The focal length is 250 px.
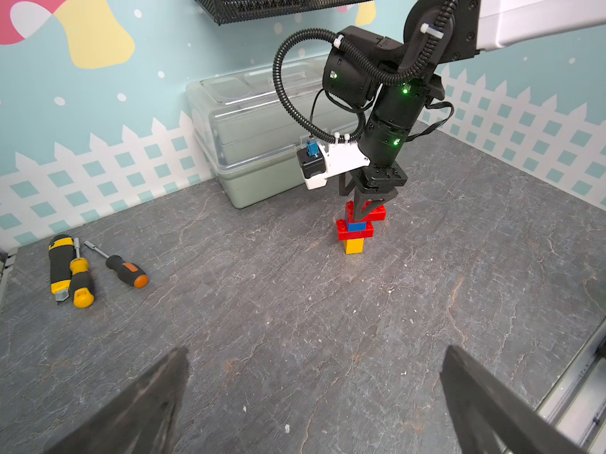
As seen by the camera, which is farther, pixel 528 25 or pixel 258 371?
pixel 258 371

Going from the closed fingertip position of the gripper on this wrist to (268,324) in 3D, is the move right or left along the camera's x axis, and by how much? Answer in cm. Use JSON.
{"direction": "left", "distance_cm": 5.7}

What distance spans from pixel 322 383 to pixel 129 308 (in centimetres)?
34.2

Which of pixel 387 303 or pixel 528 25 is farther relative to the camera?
pixel 387 303

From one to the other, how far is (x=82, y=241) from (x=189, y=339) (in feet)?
1.199

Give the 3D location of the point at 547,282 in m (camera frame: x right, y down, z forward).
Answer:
(0.410, 0.087, 0.412)

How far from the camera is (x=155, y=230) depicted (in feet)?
1.874

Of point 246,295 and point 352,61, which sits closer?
point 352,61

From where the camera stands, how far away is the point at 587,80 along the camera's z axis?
47.9cm

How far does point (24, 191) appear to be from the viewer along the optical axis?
53.4 cm

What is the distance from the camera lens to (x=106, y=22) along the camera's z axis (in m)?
0.455

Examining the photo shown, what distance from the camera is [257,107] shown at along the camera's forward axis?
47.1 centimetres

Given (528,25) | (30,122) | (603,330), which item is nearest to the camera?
(528,25)

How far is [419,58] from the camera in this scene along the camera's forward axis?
0.247 meters

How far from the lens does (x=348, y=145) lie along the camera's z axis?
0.350 meters

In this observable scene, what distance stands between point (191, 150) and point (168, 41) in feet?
0.722

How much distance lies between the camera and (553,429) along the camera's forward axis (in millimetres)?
62

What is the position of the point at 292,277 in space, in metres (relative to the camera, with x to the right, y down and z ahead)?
(-0.017, 0.085, 0.458)

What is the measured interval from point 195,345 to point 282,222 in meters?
0.267

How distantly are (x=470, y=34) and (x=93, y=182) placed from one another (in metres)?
0.726

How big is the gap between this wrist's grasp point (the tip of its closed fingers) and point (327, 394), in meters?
0.289

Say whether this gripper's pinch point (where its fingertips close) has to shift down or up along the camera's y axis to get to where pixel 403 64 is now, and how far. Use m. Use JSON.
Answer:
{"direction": "up", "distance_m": 0.209}

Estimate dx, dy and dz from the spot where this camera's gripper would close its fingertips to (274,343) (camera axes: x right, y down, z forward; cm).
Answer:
(-4.6, 11.5, 29.0)

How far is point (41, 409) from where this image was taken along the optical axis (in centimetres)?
35.6

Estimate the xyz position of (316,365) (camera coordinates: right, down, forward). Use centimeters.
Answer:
(2.0, 18.1, 36.1)

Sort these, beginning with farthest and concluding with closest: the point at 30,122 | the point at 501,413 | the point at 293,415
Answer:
the point at 30,122
the point at 293,415
the point at 501,413

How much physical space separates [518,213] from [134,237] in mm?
819
